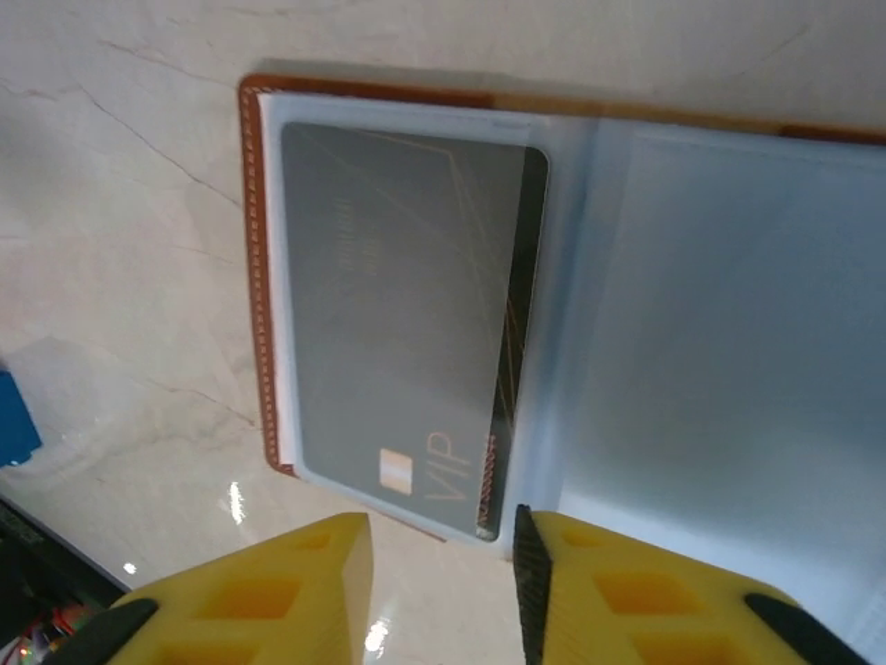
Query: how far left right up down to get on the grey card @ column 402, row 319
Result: 0.3 inches to the left, 1.0 inches up
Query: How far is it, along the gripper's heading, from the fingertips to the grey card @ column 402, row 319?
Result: ~1.3 inches
